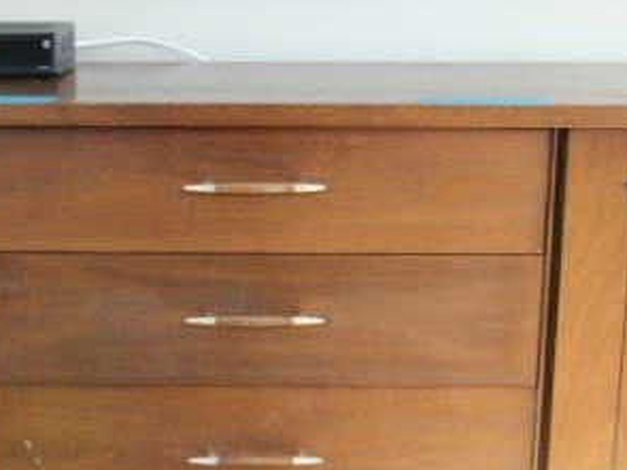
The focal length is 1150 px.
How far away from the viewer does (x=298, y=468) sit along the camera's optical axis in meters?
1.46

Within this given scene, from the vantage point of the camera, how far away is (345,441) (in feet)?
4.77

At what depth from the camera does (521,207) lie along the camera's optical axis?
1.40 metres

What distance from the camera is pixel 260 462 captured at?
144cm

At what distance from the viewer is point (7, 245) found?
4.55ft

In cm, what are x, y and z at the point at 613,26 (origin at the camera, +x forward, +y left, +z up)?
(185, -47, 33)

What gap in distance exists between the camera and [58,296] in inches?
55.2

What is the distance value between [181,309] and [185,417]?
14 cm

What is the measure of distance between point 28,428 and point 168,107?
45cm

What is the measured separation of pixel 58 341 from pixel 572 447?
2.17ft

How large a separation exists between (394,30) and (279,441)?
28.5 inches

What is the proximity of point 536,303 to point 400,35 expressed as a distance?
59cm

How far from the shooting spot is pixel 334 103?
136 cm

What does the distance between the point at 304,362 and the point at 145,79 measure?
0.45m

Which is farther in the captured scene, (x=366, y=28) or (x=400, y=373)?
(x=366, y=28)

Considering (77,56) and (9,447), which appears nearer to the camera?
(9,447)

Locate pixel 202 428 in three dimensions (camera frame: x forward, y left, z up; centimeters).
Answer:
(144, 14, -24)

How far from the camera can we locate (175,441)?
4.74ft

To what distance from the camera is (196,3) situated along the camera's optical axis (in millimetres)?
1826

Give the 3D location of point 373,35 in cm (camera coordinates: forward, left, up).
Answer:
(184, -9, 32)

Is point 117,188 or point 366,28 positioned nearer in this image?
point 117,188
